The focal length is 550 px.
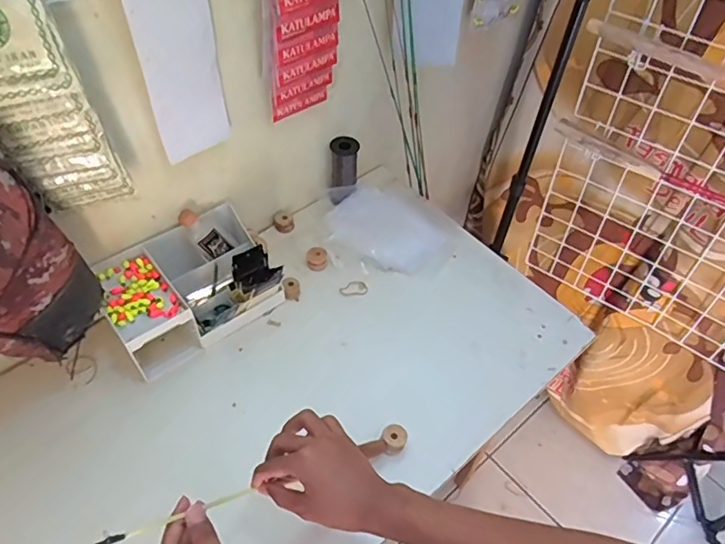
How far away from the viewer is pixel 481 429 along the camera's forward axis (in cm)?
73.5

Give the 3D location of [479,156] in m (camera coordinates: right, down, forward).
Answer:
(0.276, -0.272, 1.303)

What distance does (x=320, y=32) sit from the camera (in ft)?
2.39

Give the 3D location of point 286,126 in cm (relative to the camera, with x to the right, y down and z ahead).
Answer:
(-11.2, -21.4, 82.3)

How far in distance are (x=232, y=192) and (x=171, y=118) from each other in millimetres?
209

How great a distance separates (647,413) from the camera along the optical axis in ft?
4.23

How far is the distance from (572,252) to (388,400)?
1.946 feet

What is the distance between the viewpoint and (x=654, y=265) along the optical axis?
1039mm

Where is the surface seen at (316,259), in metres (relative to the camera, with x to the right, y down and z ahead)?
(-0.072, -0.020, 0.886)

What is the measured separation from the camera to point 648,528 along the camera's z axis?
1319 mm

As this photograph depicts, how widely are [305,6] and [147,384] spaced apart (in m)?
0.53

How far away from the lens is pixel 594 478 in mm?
1385

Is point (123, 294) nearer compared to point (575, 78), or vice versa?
point (123, 294)

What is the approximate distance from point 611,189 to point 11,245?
949mm

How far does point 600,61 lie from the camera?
987 millimetres

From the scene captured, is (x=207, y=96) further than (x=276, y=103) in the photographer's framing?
No

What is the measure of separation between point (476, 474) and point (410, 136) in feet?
2.89

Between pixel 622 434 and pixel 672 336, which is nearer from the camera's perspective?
pixel 672 336

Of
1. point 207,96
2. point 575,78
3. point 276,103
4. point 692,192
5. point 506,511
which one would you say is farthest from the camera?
point 506,511

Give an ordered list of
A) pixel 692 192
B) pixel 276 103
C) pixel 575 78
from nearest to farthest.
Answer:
pixel 276 103, pixel 692 192, pixel 575 78

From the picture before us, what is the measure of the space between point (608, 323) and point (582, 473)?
0.46 m

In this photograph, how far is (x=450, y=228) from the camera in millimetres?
958

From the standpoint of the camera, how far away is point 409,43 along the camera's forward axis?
0.83 meters
